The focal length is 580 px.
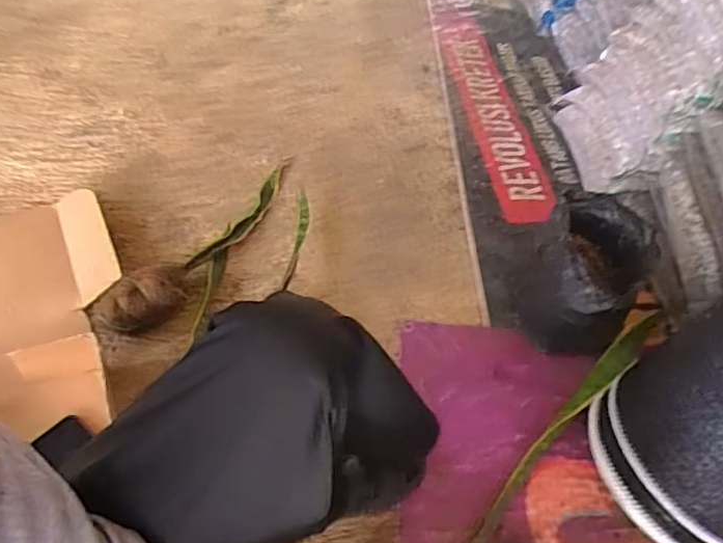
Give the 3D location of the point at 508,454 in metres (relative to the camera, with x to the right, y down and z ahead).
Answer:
(0.213, 0.264, 0.848)

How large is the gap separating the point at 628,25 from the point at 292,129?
0.717 m

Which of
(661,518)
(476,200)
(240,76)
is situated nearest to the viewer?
(661,518)

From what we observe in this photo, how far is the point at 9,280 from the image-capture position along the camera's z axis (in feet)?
3.101

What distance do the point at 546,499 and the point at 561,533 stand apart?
0.146ft

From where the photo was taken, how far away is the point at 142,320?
877 millimetres

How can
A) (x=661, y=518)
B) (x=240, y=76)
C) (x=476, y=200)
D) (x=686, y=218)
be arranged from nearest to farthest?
(x=661, y=518)
(x=686, y=218)
(x=476, y=200)
(x=240, y=76)

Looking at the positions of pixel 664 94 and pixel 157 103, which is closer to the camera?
pixel 664 94

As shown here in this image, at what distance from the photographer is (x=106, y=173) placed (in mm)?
1107

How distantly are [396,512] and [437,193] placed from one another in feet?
2.051

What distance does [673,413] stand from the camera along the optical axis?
0.690 meters

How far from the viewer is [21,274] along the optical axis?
0.951m

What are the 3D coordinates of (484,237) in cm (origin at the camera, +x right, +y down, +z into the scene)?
(23.6, -6.6, 111.1)

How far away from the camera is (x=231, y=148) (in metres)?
1.199

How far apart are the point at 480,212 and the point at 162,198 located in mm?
615

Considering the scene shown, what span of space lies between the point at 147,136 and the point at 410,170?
0.542 meters

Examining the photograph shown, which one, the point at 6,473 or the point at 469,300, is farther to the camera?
the point at 469,300

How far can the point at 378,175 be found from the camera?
119.3 centimetres

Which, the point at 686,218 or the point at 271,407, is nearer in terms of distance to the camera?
the point at 271,407

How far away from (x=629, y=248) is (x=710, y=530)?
41.8 centimetres

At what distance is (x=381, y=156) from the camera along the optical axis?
48.27 inches

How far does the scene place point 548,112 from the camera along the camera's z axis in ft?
4.407

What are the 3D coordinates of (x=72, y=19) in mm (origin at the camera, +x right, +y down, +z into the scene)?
(-737, -642, 1480)
